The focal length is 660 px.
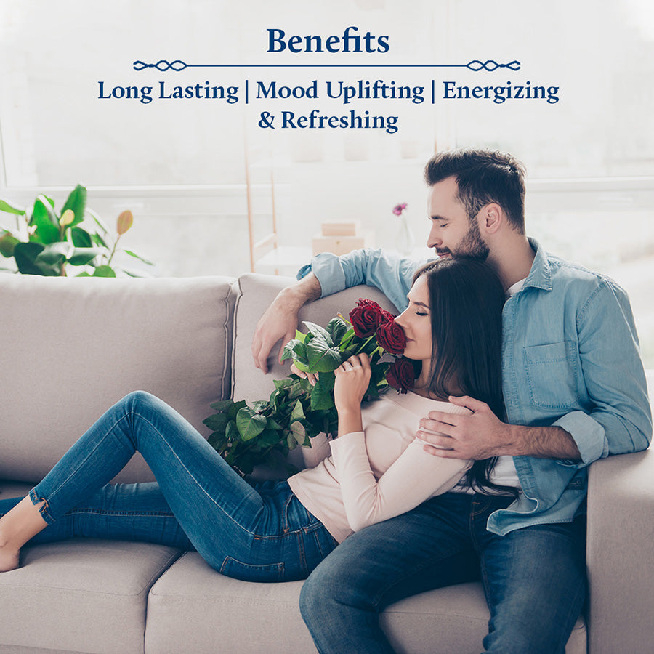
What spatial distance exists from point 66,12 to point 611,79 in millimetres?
2667

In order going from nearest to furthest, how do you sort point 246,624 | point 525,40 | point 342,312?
point 246,624 < point 342,312 < point 525,40

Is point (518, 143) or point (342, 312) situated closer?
point (342, 312)

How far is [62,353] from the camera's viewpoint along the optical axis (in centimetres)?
161

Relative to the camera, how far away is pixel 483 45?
3.03 meters

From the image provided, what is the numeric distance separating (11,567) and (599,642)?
3.65 feet

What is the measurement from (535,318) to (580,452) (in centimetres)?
28

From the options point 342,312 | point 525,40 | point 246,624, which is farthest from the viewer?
point 525,40

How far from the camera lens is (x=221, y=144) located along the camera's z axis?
3.38 m

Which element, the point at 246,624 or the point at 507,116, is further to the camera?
the point at 507,116

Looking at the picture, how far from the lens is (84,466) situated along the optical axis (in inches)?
51.3

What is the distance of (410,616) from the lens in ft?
3.76

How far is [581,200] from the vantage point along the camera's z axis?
120 inches

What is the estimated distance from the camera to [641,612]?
1.14 m

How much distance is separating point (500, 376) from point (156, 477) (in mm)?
720

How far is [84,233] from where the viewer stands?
2443 millimetres

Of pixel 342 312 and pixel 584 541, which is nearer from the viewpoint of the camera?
pixel 584 541

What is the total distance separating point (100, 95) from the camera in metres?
3.35

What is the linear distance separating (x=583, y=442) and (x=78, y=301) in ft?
4.01

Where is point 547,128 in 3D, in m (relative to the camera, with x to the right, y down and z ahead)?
(1.04, -0.94, 3.11)

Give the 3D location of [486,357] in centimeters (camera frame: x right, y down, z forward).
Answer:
(31, 6, 130)

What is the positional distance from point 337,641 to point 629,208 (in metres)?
2.62

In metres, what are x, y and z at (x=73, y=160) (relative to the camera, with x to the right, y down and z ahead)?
(-1.35, -0.89, 3.51)
